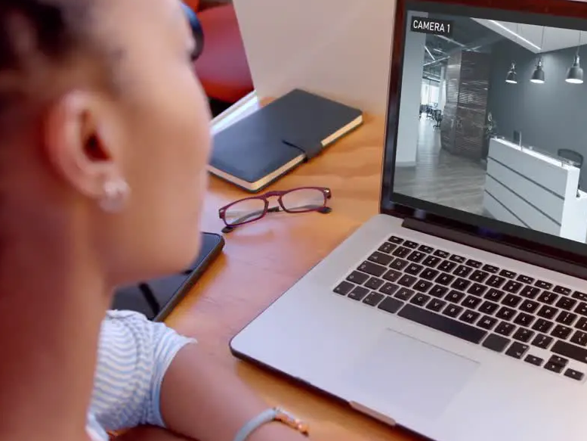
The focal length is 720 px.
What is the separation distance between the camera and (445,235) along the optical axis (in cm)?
76

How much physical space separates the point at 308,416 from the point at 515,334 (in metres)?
0.19

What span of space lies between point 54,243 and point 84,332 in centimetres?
7

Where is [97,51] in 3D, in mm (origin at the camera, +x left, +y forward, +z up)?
(84, 319, 73)

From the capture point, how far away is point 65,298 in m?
0.37

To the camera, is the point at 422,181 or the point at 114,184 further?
the point at 422,181

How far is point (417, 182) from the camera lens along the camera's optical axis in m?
0.78

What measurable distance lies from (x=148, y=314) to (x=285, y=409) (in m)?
0.19

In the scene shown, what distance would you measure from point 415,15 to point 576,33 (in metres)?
0.18

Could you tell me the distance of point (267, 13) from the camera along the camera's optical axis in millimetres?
1133

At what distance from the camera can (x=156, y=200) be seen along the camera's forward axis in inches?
14.3

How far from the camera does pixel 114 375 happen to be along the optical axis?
608mm

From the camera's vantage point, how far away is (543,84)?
2.20 ft

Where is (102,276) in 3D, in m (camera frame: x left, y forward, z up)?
(0.10, 0.38, -0.03)

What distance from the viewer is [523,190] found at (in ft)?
2.29

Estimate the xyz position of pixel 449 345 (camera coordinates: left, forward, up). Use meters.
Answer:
(-0.14, 0.63, -0.11)

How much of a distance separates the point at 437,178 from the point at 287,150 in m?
0.28

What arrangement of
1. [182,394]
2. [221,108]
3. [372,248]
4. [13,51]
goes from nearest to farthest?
[13,51]
[182,394]
[372,248]
[221,108]

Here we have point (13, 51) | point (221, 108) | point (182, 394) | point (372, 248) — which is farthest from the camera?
point (221, 108)

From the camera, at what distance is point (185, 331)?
716 millimetres

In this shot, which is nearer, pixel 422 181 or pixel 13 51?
pixel 13 51

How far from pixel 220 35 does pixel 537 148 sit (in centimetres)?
110
